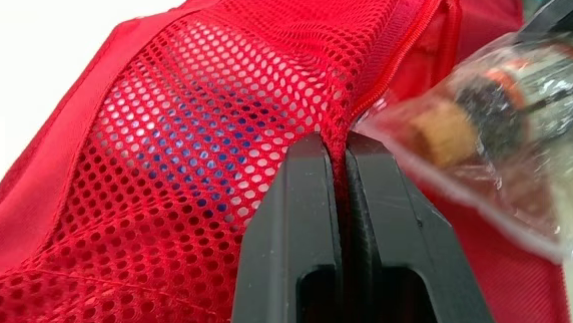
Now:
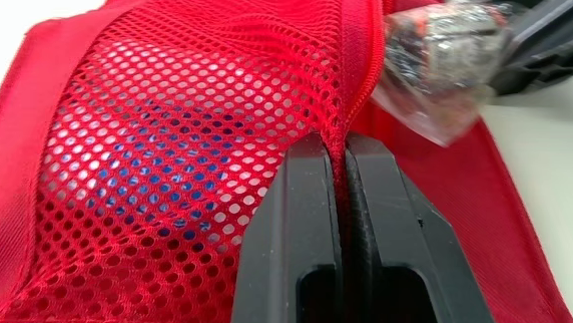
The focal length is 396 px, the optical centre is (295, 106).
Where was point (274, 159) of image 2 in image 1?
hidden
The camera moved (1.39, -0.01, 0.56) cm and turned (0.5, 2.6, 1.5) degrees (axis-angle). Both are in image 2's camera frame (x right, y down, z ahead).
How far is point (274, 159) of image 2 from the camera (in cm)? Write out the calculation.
Same point in image 1: hidden, so can't triangulate
Estimated depth ≈ 10.0 cm
